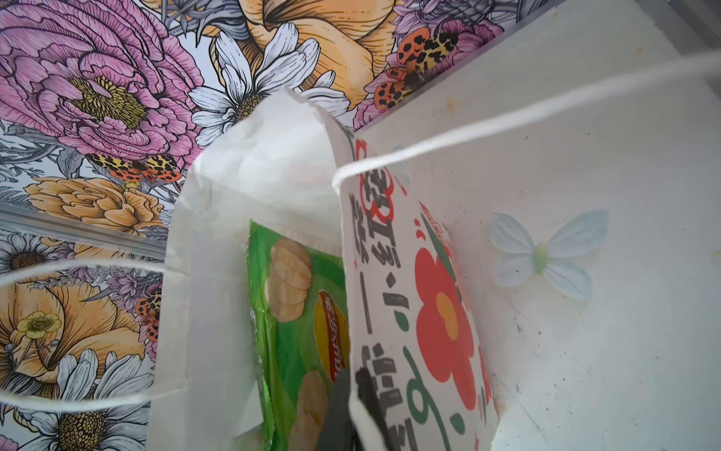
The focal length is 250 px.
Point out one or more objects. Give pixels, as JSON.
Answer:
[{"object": "bright green packet", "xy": [297, 312]}, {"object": "paper bag", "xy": [393, 297]}]

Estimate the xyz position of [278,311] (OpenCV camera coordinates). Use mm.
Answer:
(-50, 45, 168)

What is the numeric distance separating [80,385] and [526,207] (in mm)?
1007

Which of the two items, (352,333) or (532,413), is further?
(532,413)

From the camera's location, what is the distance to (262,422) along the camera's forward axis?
0.470 feet

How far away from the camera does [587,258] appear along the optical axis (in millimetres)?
247

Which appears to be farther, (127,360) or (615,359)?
(127,360)

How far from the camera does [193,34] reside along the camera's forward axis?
1.106 ft

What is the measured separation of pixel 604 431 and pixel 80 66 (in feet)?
2.38

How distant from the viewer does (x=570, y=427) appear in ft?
0.74

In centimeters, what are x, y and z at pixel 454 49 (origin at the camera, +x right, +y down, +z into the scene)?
(16.0, -27.9, 39.5)

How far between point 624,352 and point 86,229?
3.574 feet

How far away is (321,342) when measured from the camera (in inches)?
7.05

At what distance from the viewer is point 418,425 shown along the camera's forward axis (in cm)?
10.4

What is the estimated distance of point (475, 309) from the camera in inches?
11.51

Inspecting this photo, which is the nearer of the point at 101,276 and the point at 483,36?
the point at 483,36

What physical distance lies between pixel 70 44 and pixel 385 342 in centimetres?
53.0

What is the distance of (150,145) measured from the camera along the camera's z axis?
48.8cm
